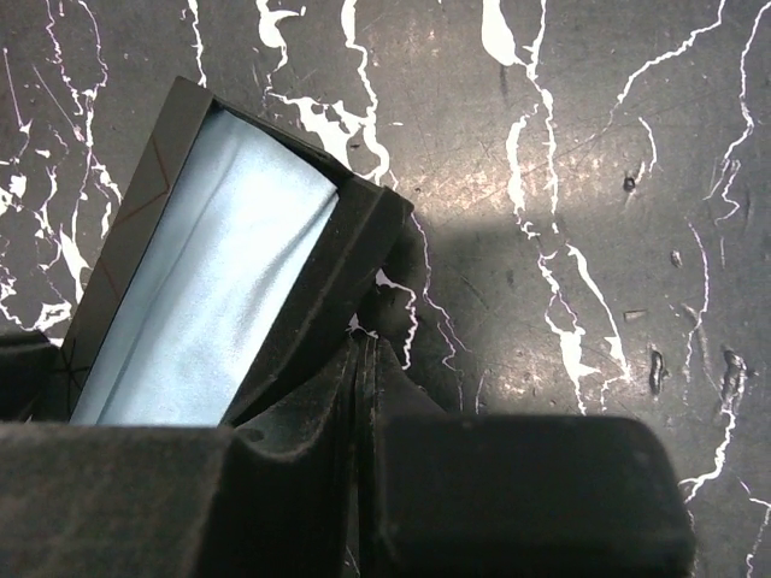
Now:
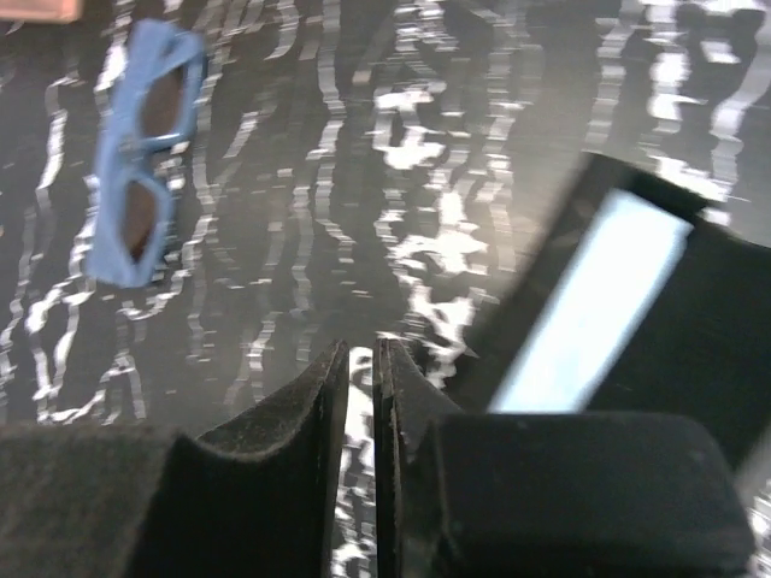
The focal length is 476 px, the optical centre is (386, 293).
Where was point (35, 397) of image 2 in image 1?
out of view
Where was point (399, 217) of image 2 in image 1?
[15, 288]
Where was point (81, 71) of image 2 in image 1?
out of view
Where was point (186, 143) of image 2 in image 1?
out of view
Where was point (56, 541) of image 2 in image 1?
on the gripper
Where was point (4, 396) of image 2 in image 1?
out of view
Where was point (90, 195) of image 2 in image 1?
out of view
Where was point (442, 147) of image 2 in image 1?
[29, 178]
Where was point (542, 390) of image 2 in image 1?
hidden
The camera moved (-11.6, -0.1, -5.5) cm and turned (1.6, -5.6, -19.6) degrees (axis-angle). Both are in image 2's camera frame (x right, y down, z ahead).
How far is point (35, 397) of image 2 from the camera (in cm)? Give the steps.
Same point in image 1: out of view, so can't triangulate
Estimated depth ~ 30.0 cm
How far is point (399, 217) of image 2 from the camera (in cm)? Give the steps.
Same point in image 1: (15, 288)
Lens distortion: small
Without the rotation = (15, 288) rotated by (-1.6, 5.6, 19.6) degrees = (104, 193)
Parallax in x = 104 - 399 = -295 px
Pixels from centre = 104 - 386 = -282 px
Depth = (focal length * move right - pixels from centre * move ahead) / parallax = (476 * (-11.6) - (-282) * (-5.5)) / (-295) = (-5521.6 - 1551) / (-295) = -7072.6 / (-295) = 24.0 cm
